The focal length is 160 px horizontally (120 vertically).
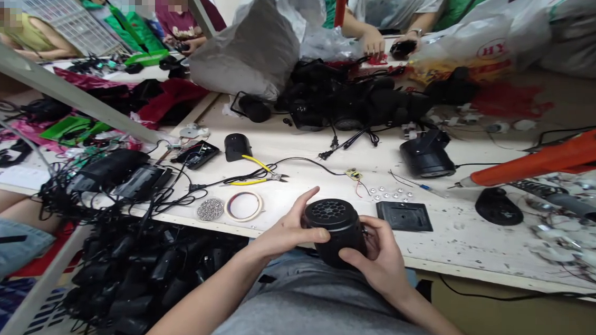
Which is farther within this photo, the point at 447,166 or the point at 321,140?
the point at 321,140

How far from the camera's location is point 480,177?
0.289m

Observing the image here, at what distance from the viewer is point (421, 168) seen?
373 millimetres

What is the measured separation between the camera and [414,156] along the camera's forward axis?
38.8cm

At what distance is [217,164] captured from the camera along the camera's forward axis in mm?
468

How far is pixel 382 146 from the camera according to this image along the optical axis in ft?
1.518

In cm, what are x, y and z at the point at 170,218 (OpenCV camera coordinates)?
(-31.6, 16.6, 39.4)

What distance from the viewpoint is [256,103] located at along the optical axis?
0.520 meters

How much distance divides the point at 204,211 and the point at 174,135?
1.176 ft

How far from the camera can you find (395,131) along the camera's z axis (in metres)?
0.476

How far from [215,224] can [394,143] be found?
0.534 metres

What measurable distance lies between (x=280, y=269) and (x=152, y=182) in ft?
1.381

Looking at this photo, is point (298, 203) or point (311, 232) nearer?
point (311, 232)

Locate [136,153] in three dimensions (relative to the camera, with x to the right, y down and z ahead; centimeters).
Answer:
(-43.0, -5.2, 40.6)

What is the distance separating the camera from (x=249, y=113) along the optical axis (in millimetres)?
509

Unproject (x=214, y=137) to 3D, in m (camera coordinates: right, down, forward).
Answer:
(-0.276, -0.132, 0.519)

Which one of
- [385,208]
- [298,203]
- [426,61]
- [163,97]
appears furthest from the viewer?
[426,61]

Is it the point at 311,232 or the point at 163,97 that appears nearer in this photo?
the point at 311,232

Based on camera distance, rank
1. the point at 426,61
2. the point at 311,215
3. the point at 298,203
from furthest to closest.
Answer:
the point at 426,61 > the point at 298,203 > the point at 311,215

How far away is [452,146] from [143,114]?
91.7 centimetres

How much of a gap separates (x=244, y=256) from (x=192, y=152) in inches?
15.77

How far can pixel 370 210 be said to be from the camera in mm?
377

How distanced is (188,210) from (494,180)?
1.966 feet
